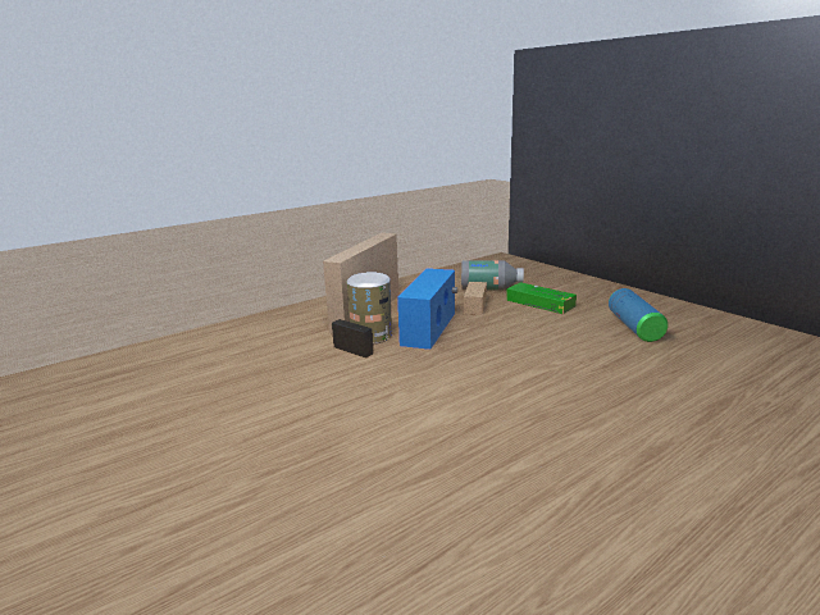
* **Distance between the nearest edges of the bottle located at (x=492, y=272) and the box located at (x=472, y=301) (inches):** 1.2 in
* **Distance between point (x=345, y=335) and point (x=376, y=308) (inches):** 2.7 in
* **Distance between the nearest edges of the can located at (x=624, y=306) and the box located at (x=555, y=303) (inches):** 2.6 in
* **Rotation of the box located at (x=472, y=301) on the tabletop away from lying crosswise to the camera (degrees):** 78 degrees
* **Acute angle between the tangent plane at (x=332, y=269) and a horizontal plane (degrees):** 89 degrees
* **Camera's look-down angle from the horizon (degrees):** 21 degrees
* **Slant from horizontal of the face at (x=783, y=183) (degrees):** 90 degrees
